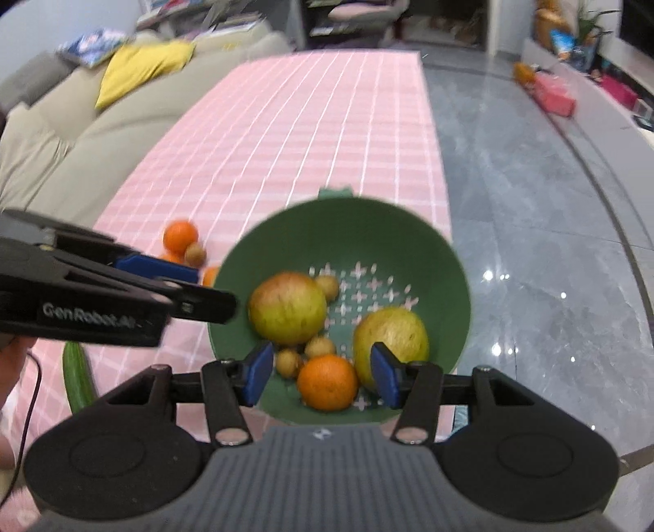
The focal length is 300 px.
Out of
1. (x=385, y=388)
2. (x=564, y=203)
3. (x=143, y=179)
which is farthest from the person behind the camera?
(x=564, y=203)

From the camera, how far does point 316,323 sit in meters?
0.25

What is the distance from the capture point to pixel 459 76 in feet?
5.23

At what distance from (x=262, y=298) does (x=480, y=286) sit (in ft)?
2.29

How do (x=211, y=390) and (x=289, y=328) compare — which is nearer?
(x=211, y=390)

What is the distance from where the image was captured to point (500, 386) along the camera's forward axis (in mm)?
75

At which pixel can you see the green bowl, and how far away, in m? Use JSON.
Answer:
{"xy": [429, 242], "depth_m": 0.246}

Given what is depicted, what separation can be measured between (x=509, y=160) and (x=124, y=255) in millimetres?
1335

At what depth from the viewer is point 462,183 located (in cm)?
98.3

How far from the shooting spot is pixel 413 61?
0.70 metres

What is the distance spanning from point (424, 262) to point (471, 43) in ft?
11.00

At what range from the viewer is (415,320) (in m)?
0.22

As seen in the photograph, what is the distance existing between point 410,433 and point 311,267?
26.4cm

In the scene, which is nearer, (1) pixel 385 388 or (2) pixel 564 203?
(1) pixel 385 388

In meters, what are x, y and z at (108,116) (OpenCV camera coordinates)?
(-0.834, -0.618, 0.848)

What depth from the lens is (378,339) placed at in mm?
213

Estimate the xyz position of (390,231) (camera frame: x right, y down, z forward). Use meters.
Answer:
(0.061, -0.041, 0.275)

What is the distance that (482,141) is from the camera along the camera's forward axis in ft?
3.68
